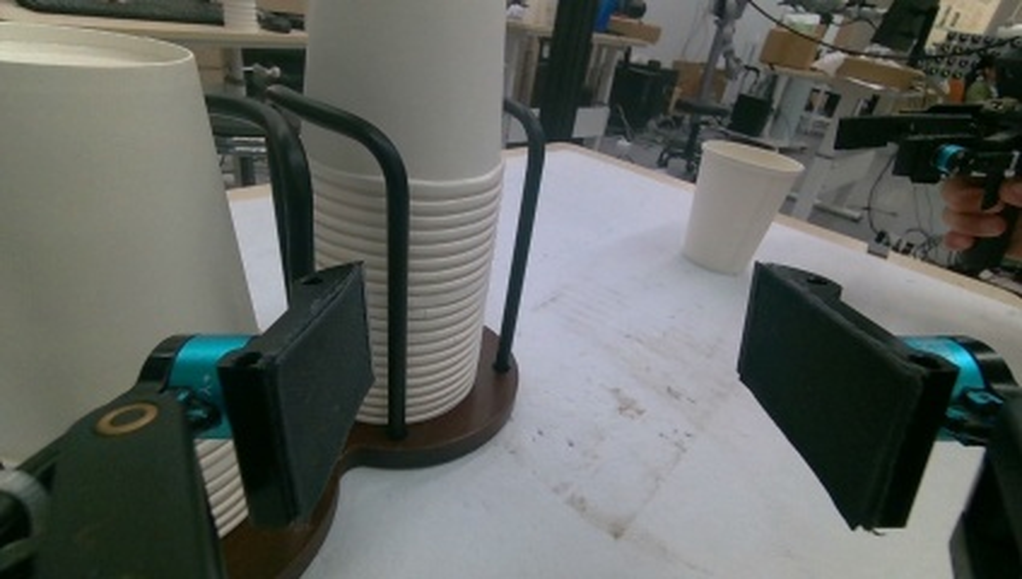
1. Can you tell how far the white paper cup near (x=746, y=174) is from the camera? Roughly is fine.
That's 38 cm.
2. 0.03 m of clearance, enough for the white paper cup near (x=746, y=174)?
no
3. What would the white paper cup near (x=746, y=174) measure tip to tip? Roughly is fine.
I'd say 10 cm.
